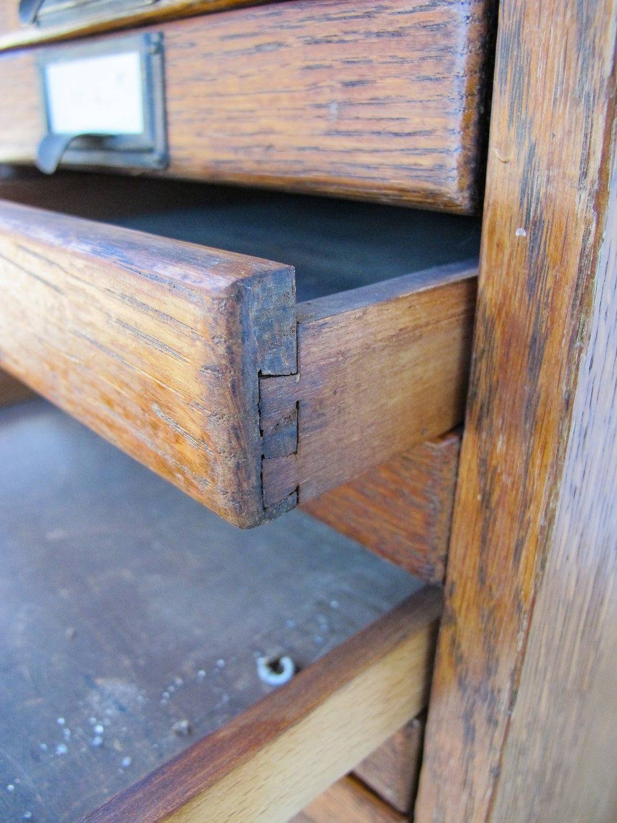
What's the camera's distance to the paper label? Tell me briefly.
Estimated at 18.6 inches.
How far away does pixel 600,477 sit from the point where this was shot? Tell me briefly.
Roughly 16.5 inches.
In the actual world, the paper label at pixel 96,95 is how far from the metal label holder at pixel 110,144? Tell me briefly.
They're about 0.9 inches apart.
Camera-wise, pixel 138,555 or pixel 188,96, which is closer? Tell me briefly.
Pixel 188,96, I think.
